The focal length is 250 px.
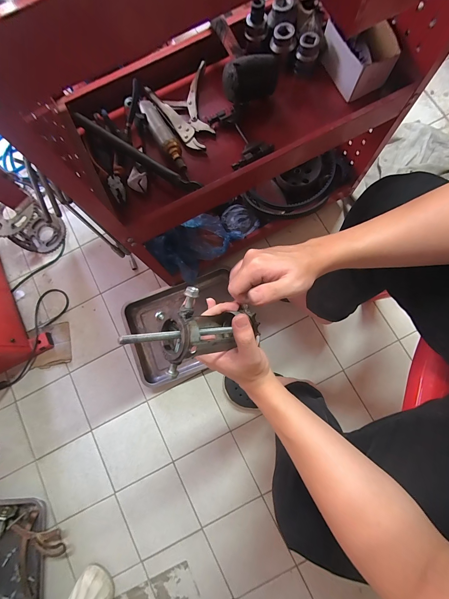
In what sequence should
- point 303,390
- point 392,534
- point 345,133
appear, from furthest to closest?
point 303,390 → point 345,133 → point 392,534

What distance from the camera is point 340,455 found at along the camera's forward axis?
26.3 centimetres

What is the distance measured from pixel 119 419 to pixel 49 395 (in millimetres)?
242

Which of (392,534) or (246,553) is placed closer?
(392,534)

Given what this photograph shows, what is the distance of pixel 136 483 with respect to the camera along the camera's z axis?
74.1cm

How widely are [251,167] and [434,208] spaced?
31.2 cm

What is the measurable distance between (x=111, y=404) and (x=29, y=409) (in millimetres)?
264

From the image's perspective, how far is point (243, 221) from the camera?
0.793 meters

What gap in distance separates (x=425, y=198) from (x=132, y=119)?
554mm

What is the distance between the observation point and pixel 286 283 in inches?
10.73

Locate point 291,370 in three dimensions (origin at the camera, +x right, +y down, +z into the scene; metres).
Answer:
(0.209, 0.225, 0.792)

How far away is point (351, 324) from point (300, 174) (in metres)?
0.484

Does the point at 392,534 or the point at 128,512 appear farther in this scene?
the point at 128,512

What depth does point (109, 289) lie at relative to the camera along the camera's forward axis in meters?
0.872

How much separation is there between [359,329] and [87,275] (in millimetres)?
912

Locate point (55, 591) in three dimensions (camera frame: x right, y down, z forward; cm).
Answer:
(-47.7, 82.3, 68.2)

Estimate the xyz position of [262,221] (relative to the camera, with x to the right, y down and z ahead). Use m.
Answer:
(0.120, -0.240, 0.808)

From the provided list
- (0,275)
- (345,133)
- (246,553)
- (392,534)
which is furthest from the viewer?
(0,275)

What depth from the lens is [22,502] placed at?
71.6 cm

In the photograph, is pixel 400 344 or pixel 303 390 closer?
pixel 303 390

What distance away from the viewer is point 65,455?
765 millimetres

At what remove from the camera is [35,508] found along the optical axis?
0.736 metres

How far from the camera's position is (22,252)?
2.969ft
